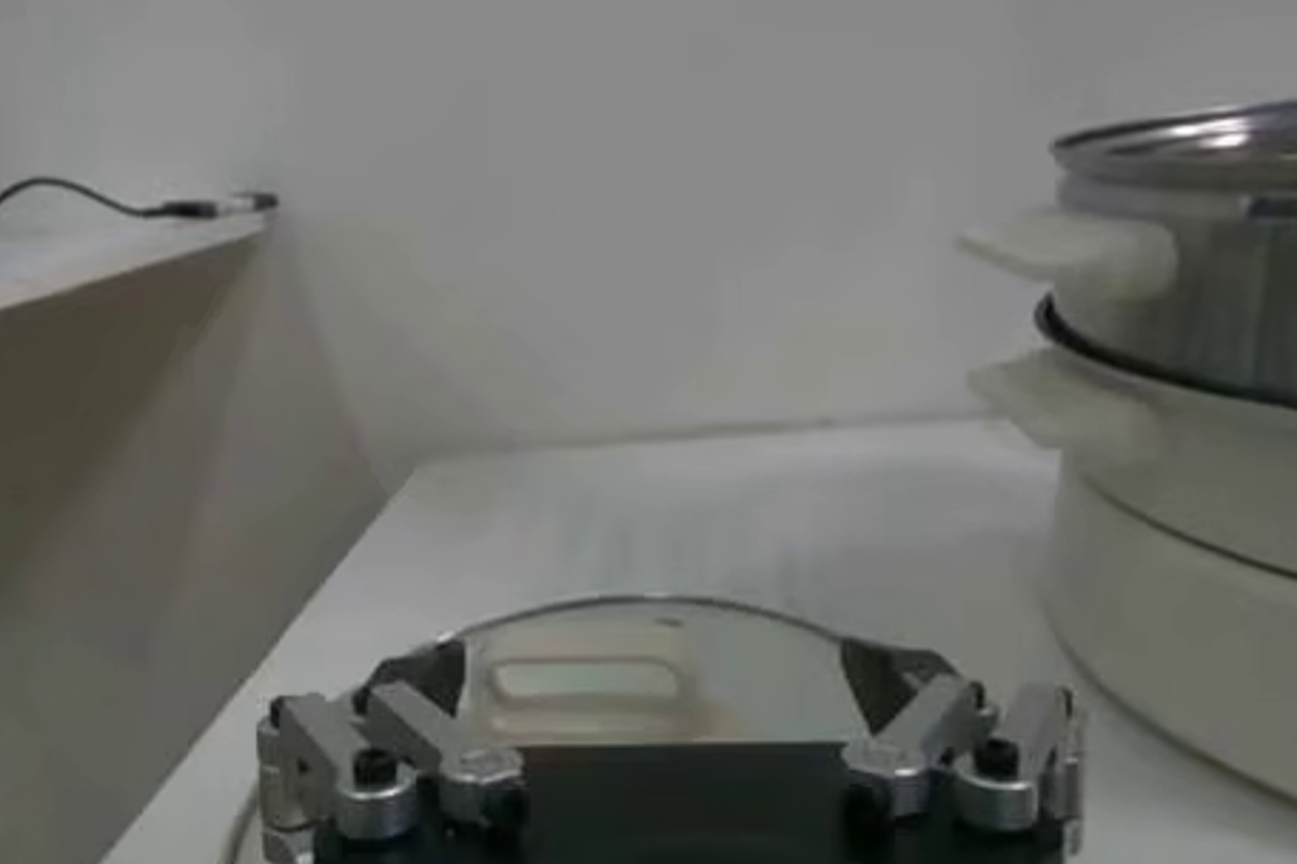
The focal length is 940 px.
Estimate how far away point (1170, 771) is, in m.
0.343
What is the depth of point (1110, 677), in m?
0.373
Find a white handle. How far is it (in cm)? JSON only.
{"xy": [1101, 258], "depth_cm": 30.5}
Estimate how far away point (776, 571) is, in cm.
52.6
